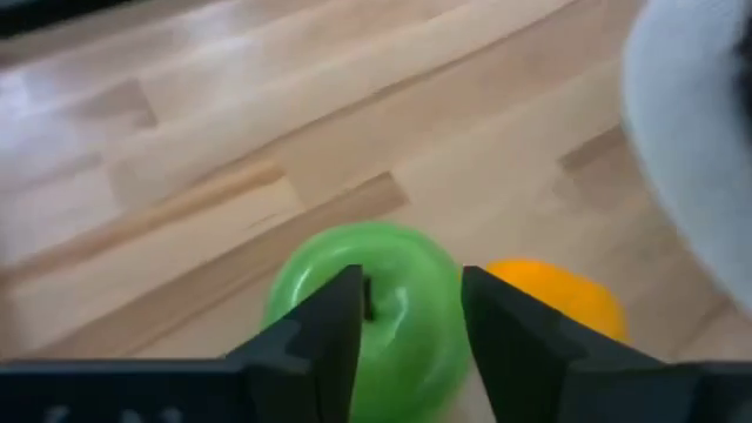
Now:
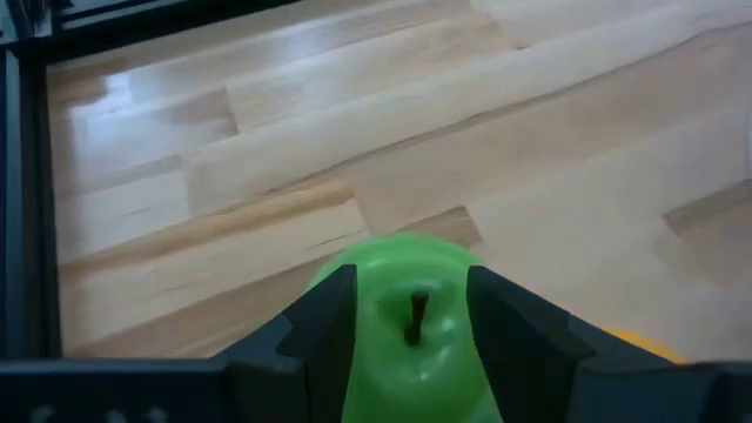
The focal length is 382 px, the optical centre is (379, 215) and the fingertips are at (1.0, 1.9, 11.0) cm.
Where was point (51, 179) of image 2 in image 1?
out of view
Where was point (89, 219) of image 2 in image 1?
[5, 228]
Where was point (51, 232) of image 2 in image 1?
out of view
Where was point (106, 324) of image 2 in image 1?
[44, 332]
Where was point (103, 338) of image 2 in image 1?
[43, 346]
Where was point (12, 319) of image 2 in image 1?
out of view
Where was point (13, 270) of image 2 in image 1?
out of view
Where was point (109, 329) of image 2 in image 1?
[49, 336]
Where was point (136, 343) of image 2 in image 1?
[80, 346]
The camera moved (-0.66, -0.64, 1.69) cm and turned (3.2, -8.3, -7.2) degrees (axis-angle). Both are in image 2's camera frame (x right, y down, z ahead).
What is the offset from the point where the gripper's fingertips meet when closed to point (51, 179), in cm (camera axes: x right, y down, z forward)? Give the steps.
In image 1: out of view, so can't triangulate
Depth ~ 23.1 cm
Right of the camera ~ -20.2 cm
Down from the camera ~ -2.2 cm
Offset = (right, down, depth) - fingertips = (-20.2, -2.2, 23.1) - (1.0, 1.9, 11.0) = (-21.2, -4.1, 12.1) cm
Between the fingers? no
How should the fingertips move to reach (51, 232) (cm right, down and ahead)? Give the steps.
In image 1: out of view, so can't triangulate
Depth ~ 21.6 cm
Right of the camera ~ -18.8 cm
Down from the camera ~ 1.0 cm
Offset = (right, down, depth) - fingertips = (-18.8, 1.0, 21.6) - (1.0, 1.9, 11.0) = (-19.8, -0.9, 10.6) cm
Between the fingers? no
